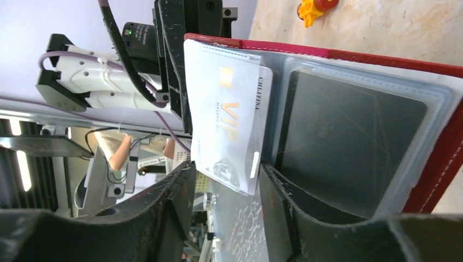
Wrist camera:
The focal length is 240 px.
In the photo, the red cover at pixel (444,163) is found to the right of the gripper.
